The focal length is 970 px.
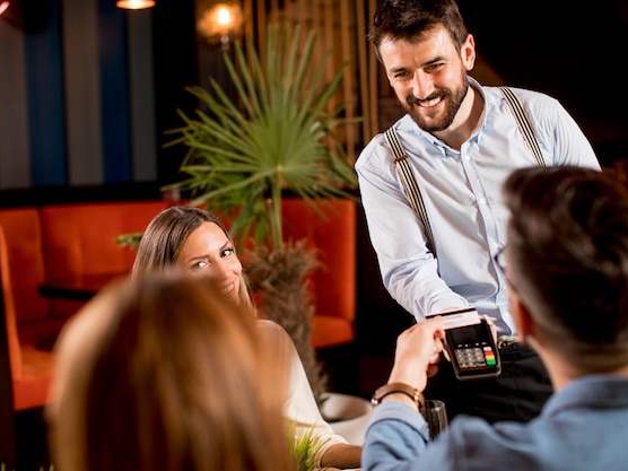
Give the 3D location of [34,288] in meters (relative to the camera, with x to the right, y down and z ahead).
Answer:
(-1.43, 0.27, 4.97)

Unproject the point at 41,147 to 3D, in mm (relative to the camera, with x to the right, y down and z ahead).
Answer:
(-1569, -507, 5587)

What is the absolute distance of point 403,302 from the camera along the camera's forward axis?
2.16 m

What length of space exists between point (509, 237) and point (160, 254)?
1.28 meters

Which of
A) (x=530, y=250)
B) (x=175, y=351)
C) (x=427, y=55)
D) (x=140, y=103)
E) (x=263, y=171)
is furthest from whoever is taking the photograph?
(x=140, y=103)

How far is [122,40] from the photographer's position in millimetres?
5867

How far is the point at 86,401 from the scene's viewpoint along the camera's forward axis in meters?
0.89

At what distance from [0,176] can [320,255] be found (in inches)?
74.3

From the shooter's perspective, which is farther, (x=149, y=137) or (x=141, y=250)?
(x=149, y=137)

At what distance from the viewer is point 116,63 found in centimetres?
586

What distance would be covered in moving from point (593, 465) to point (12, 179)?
494cm

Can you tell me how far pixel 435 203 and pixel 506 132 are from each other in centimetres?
22

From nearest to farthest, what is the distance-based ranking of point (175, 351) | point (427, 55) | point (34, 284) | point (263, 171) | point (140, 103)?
point (175, 351) < point (427, 55) < point (263, 171) < point (34, 284) < point (140, 103)

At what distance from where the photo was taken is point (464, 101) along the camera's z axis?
7.26 ft

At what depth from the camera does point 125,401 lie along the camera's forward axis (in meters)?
0.87

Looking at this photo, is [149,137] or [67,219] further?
[149,137]

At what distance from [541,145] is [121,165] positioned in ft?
13.5

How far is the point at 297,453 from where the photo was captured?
1628mm

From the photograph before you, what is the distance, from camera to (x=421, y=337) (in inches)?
57.4

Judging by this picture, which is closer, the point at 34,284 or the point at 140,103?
the point at 34,284

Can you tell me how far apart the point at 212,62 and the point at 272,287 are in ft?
7.83

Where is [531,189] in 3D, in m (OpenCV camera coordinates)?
(0.24, -0.05, 1.09)

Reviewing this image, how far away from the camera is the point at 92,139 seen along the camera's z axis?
5788 mm
